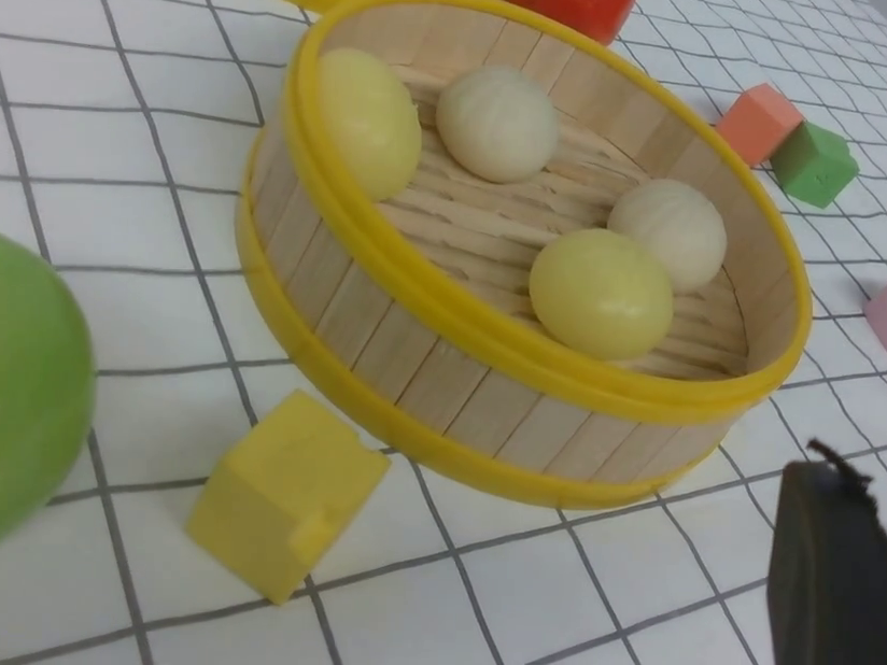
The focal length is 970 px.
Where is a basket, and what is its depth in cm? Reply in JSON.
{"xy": [388, 281], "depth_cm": 28.6}
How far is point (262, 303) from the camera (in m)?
0.33
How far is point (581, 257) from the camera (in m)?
0.34
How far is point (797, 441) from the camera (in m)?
0.43
